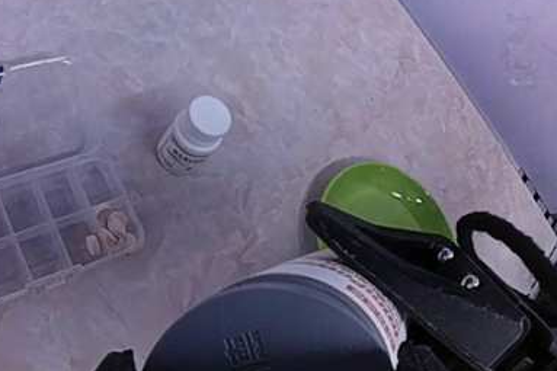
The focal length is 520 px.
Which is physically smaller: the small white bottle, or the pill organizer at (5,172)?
small white bottle
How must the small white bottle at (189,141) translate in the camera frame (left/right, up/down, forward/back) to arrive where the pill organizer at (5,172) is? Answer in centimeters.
11.6 left, 1.9 down and 2.9 back
